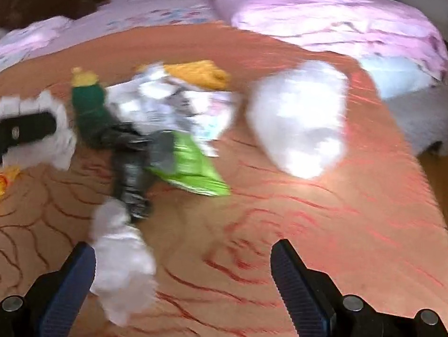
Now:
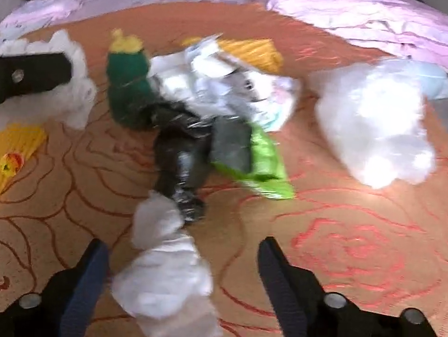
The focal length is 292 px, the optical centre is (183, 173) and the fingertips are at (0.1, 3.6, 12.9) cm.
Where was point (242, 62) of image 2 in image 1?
[184, 83]
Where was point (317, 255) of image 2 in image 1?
[250, 240]
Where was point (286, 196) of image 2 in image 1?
[220, 192]
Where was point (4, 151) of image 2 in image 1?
out of view
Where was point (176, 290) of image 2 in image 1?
[121, 268]
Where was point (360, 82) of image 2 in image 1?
[281, 87]
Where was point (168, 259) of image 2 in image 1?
[116, 244]
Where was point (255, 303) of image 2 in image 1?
[193, 280]
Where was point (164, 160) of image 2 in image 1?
[115, 171]
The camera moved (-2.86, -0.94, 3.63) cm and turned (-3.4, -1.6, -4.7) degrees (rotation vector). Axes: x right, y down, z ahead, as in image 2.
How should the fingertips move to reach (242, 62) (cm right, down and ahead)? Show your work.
Match in image 1: (184, 83)
Lens distortion: too large to triangulate
Estimated depth ≈ 20.1 cm
Right of the camera ≈ 4.3 cm
Down from the camera ≈ -8.1 cm
From the fingertips = (right, down, depth) − fingertips = (4.3, -8.1, 20.1) − (0.1, 3.6, 12.9) = (4.2, -11.7, 7.2) cm
Between the fingers? no
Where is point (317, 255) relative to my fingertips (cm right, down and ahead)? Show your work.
Match in image 1: (250, 240)
Lens distortion: too large to triangulate
Estimated depth ≈ 13.8 cm
Right of the camera ≈ 7.1 cm
Down from the camera ≈ 4.4 cm
From the fingertips = (right, down, depth) − fingertips = (7.1, 4.4, 13.8) − (0.1, 3.6, 12.9) = (7.0, 0.8, 0.9) cm
Between the fingers? no
